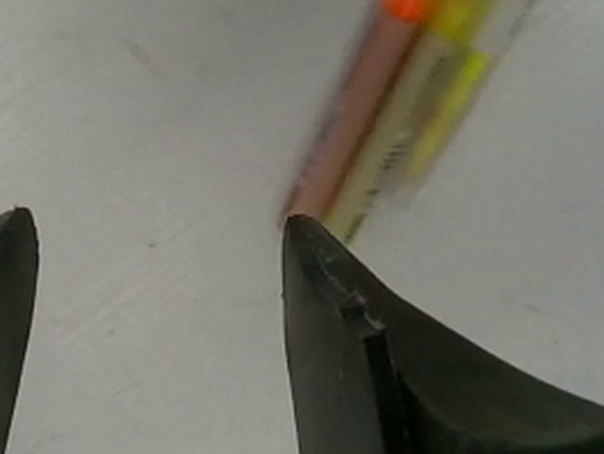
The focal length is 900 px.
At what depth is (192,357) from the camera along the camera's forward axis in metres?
0.313

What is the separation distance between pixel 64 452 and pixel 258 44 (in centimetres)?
19.4

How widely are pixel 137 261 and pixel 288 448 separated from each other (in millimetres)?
93

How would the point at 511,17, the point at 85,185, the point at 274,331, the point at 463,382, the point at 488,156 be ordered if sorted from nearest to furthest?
1. the point at 463,382
2. the point at 511,17
3. the point at 488,156
4. the point at 85,185
5. the point at 274,331

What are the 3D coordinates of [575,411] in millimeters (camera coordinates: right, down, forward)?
(23, 15, 80)

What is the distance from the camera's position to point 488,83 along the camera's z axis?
0.242 m

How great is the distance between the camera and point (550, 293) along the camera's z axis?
0.281 metres

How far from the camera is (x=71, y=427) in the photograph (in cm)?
34.2

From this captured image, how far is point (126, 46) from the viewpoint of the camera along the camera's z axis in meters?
0.248

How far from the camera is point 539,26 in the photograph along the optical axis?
0.232m

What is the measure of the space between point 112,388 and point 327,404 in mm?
236

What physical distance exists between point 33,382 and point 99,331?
4.1cm

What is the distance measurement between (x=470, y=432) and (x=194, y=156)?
8.11 inches

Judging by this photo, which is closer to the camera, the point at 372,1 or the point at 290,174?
the point at 372,1

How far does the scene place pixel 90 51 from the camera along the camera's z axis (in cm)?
25.0

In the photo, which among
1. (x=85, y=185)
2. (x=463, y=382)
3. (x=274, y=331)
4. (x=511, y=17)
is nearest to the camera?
(x=463, y=382)

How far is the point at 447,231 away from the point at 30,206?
5.18 inches

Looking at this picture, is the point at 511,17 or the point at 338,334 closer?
the point at 338,334

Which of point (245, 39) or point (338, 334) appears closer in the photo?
point (338, 334)

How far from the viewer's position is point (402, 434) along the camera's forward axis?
75mm

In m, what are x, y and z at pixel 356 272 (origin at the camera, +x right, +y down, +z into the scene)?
(0.007, 0.006, 0.119)

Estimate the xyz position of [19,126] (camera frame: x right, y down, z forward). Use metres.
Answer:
(-0.087, -0.031, 0.267)

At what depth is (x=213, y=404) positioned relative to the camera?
32.5 cm
